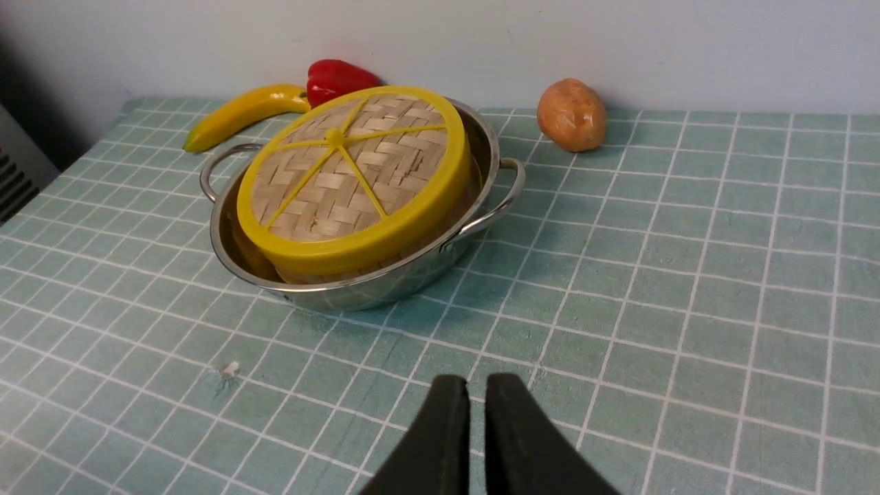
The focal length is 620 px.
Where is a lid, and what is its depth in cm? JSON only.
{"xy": [353, 183], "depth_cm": 53.0}
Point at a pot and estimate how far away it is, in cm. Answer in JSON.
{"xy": [374, 289], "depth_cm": 51.0}
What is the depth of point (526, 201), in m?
0.618
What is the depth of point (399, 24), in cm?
71.8
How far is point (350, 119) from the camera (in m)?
0.594
